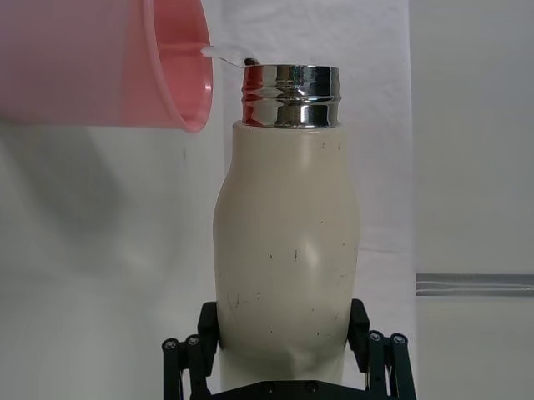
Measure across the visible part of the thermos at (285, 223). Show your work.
Physical span ≈ 6.3 cm
Edges: (214, 223), (358, 223)
Span in the image = 358 - 214 = 144 px
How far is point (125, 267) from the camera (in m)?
0.24
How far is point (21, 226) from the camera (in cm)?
15.4
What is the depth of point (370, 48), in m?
0.55
